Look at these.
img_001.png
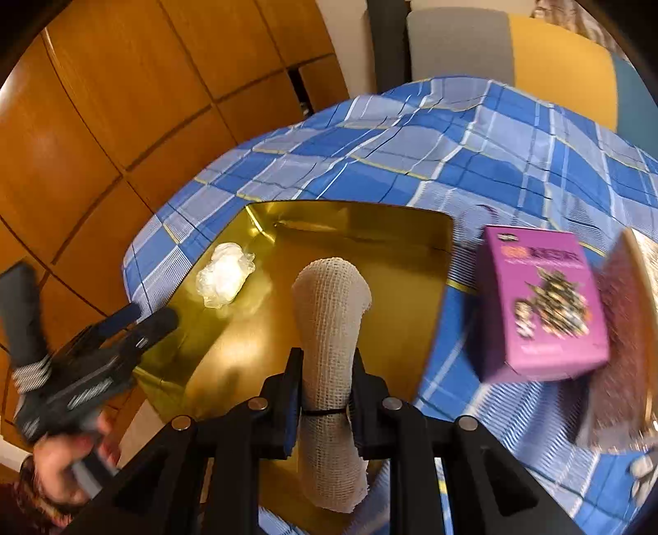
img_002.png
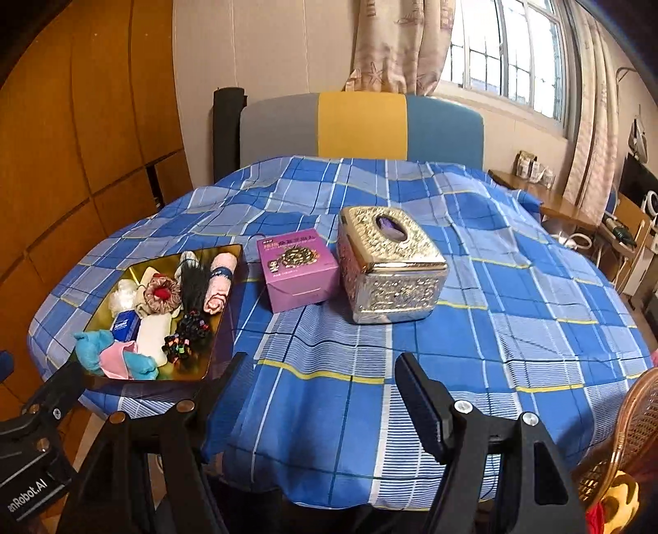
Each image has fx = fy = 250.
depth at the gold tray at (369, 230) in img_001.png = 0.278 meters
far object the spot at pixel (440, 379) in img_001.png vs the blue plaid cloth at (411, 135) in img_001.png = The blue plaid cloth at (411, 135) in img_001.png
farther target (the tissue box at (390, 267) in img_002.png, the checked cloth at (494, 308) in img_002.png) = The checked cloth
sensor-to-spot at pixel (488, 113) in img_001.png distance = 0.344 meters
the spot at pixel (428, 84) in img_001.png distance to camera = 0.491 meters
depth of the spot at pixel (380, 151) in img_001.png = 0.396 meters
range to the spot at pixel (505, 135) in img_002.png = 0.975 meters
